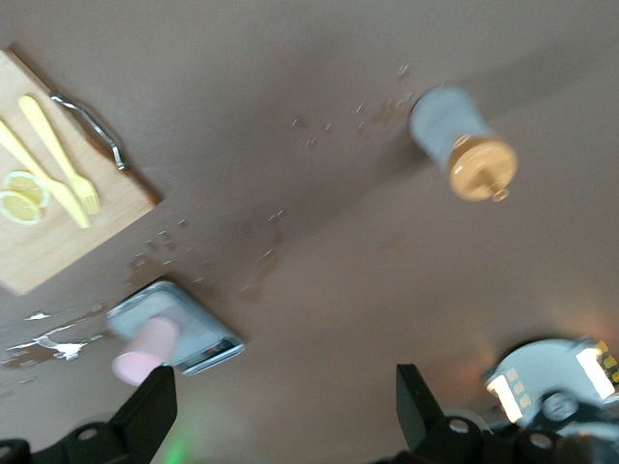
further back: the point at (x=547, y=81) or the bottle seen at (x=454, y=135) - the point at (x=547, y=81)
camera depth of the point at (x=246, y=382) - 77.4 cm
the point at (x=601, y=262) depth from viewpoint - 56.5 cm
depth at the point at (x=251, y=439) - 90.0 cm
lens-to-point at (x=136, y=38) distance - 41.7 cm
